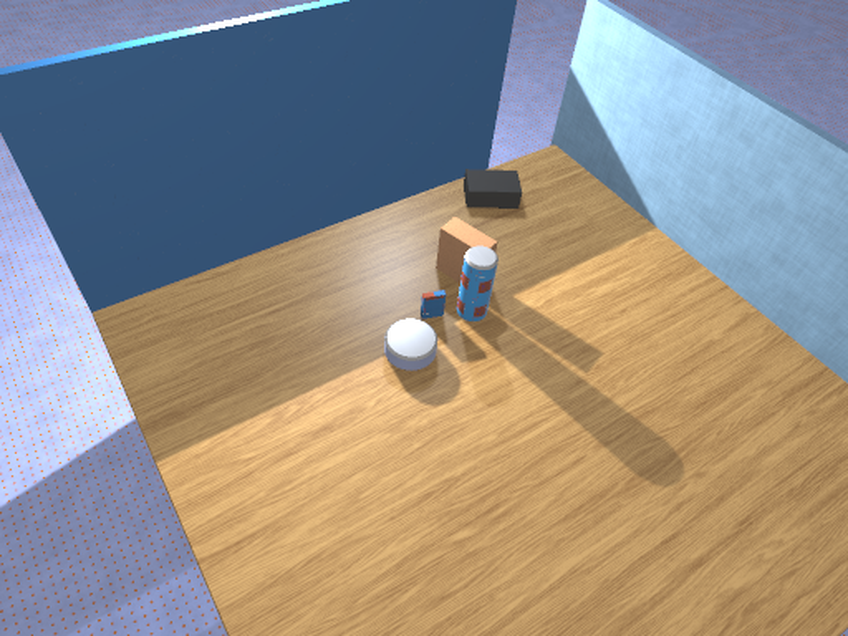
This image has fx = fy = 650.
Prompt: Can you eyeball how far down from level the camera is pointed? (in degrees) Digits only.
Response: 50

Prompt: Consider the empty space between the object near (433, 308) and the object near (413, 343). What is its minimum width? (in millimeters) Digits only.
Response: 27

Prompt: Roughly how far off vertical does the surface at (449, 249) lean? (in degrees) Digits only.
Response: 0

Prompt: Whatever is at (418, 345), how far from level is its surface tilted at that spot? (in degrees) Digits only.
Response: 1

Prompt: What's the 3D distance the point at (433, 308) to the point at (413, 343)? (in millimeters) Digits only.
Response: 91

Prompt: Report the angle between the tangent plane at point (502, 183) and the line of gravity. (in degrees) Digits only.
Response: 89

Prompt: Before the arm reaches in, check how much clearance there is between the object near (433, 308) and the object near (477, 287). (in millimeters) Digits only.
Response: 24

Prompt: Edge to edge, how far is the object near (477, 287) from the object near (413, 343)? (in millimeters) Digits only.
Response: 70

